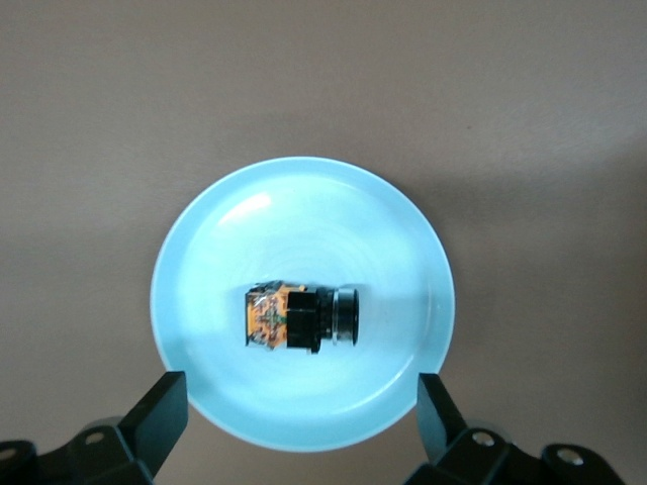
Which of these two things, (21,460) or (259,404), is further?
(259,404)

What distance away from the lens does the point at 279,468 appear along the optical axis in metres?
0.28

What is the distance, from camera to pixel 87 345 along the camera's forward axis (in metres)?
0.26

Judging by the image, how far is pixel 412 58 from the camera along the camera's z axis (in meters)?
0.24

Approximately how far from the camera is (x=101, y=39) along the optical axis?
236 mm

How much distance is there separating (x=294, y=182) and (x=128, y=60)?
127 mm

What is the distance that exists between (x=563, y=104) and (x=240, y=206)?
21.2cm

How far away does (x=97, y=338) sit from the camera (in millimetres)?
261

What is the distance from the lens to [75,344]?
0.26 metres

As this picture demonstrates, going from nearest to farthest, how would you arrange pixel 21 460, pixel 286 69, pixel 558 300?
pixel 21 460 < pixel 286 69 < pixel 558 300

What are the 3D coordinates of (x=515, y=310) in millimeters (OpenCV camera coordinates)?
(126, 43, 261)

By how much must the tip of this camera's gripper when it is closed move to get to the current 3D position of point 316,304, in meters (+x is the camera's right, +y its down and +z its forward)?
(0.005, -0.029, 0.063)

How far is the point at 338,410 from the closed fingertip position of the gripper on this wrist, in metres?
0.11

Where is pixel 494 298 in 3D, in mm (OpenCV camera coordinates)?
(112, 34, 260)

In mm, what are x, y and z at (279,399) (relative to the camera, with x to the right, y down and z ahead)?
(-32, 102, 261)

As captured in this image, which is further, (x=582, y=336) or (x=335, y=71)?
(x=582, y=336)

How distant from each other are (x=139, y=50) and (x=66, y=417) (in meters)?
0.25

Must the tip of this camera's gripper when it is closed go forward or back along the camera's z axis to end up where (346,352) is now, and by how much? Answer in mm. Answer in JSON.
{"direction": "forward", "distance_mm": 93}

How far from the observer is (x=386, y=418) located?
25.2 cm

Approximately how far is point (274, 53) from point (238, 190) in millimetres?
87

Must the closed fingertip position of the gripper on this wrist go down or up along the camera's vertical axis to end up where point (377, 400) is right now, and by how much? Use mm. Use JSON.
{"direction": "down", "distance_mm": 40}

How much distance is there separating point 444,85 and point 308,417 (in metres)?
0.23

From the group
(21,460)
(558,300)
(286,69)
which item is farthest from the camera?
(558,300)

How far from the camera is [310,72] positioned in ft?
0.79

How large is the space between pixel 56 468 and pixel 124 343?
0.575 ft

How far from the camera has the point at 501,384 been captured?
0.878 ft

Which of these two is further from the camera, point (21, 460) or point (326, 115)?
point (326, 115)
